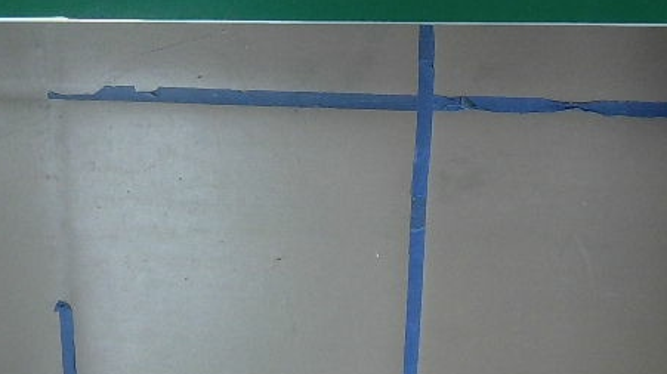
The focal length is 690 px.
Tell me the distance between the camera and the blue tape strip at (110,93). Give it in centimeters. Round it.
46

